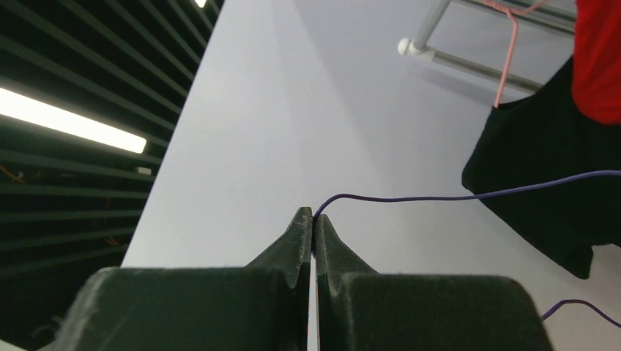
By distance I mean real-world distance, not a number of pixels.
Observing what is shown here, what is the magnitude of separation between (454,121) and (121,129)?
2117 mm

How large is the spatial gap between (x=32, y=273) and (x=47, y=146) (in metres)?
0.775

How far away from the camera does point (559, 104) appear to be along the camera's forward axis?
0.394m

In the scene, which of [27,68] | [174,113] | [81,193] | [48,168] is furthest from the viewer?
[174,113]

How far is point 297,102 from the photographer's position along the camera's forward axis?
0.631m

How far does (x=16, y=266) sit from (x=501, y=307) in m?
2.393

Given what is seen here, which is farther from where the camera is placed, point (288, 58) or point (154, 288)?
point (288, 58)

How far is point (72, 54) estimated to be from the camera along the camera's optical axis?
63.03 inches

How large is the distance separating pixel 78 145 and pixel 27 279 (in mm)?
836

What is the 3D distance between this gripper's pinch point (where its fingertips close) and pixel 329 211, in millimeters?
462

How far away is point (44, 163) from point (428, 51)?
1912 millimetres

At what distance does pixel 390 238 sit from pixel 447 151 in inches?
7.83

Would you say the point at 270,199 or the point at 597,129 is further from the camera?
the point at 270,199

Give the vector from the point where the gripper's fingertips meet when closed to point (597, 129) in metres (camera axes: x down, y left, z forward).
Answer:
(-0.082, -0.359, 0.248)

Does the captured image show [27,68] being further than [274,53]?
Yes

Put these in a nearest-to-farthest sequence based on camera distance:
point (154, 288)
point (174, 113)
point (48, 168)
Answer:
point (154, 288) < point (48, 168) < point (174, 113)

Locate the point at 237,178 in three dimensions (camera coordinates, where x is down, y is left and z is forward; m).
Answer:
(-0.001, 0.154, 0.623)

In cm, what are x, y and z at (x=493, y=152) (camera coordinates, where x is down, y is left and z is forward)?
(-3.5, -23.7, 41.9)

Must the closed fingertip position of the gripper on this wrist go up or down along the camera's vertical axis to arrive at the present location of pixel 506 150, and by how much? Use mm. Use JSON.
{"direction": "up", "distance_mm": 56}

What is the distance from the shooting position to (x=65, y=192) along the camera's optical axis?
181.1cm

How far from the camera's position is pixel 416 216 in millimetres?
599

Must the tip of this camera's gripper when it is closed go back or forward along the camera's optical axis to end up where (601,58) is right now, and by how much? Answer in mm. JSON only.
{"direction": "forward", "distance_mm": 195}

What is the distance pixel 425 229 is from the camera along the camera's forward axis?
595mm

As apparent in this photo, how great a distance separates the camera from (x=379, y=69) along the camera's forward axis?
2.064 feet

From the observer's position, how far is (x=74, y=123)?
1700 mm

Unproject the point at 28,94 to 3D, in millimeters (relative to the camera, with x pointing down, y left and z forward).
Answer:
(-383, 1310, 1422)

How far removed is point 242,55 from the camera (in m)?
0.644
